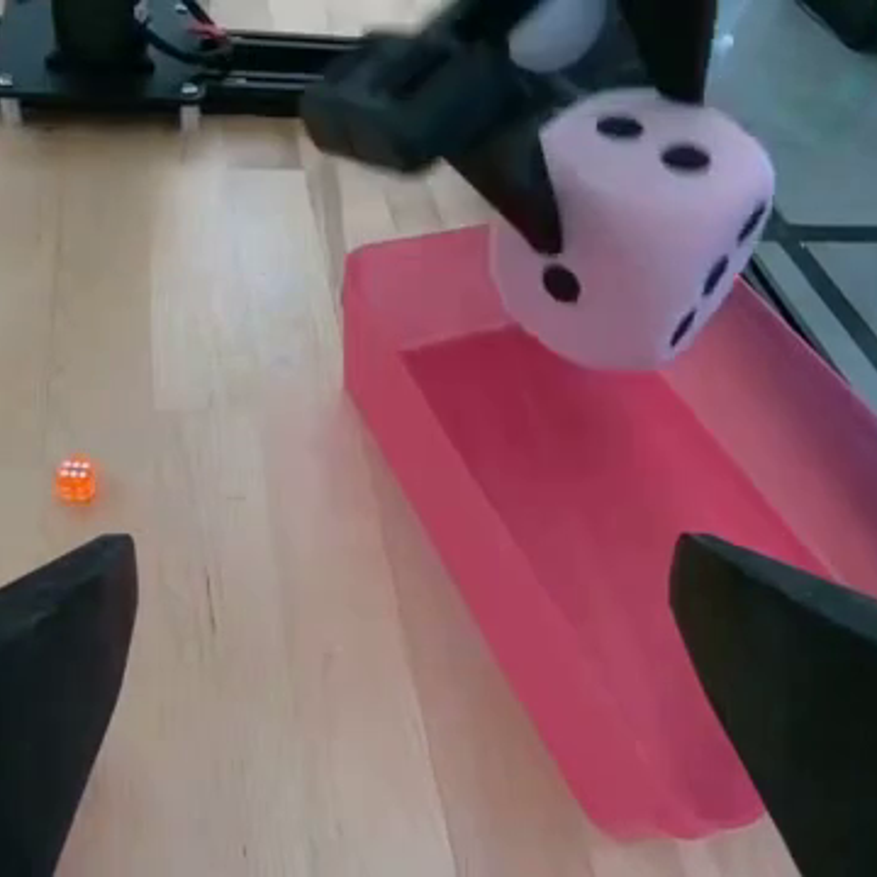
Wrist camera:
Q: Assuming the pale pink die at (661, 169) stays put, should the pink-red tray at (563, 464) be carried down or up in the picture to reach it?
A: up
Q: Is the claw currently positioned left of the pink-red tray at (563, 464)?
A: yes
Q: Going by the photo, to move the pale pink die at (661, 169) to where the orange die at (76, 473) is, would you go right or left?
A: left
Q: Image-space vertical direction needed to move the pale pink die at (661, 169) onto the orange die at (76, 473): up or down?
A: down
